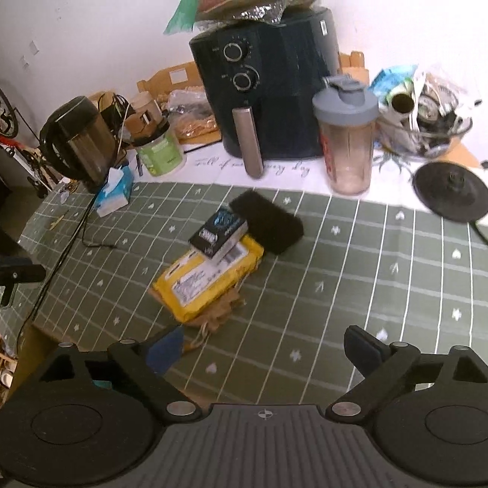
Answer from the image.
To place the black air fryer at the tissue pack, which direction across the image would it travel, left or right?
Left
Which vertical direction in the frame gets the black air fryer over to the small dark box at (219, 237)?
Down
Someone wants to drag the kettle to the green jar. Do they drag it right or left in the picture?
Right
